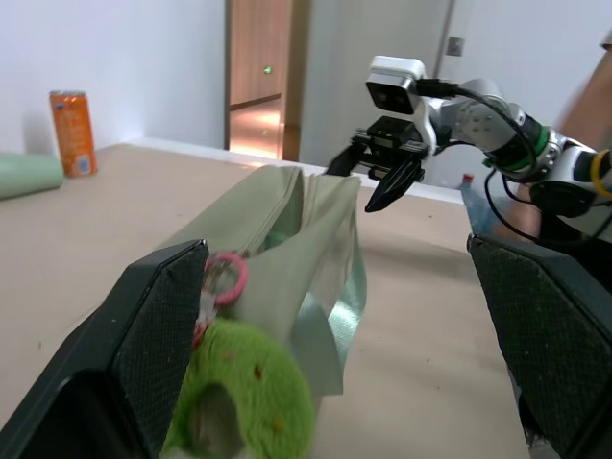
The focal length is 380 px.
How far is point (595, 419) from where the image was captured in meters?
0.060

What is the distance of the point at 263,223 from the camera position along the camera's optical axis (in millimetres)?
253

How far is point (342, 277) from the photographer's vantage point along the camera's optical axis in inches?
11.55

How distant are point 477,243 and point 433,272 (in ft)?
1.320

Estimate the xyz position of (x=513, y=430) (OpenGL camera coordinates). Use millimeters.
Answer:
(155, -150, -280)

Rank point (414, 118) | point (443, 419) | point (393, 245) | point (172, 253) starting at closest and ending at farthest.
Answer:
1. point (172, 253)
2. point (443, 419)
3. point (414, 118)
4. point (393, 245)

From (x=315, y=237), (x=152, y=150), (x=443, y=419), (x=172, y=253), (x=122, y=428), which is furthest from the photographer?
(x=152, y=150)

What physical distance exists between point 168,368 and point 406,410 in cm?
26.4

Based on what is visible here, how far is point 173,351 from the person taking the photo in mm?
76

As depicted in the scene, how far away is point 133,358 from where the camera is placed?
6.1 cm

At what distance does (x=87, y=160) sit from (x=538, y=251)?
0.753 metres

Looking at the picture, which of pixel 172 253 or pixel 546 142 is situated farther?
pixel 546 142

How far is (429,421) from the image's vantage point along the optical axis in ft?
0.925

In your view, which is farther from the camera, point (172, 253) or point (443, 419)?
point (443, 419)

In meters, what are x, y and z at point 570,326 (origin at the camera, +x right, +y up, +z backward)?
(0.045, -0.017, -0.064)

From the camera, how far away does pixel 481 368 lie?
33.6 centimetres

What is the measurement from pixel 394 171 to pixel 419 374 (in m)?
0.185

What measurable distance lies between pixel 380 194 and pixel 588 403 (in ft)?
0.976

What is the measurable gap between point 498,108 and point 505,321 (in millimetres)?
350

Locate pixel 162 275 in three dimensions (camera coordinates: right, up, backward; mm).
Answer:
(-28, -9, -76)

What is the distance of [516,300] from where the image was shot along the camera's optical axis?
0.080m

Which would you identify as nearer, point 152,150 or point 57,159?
point 57,159

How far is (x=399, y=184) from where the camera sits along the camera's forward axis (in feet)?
1.167
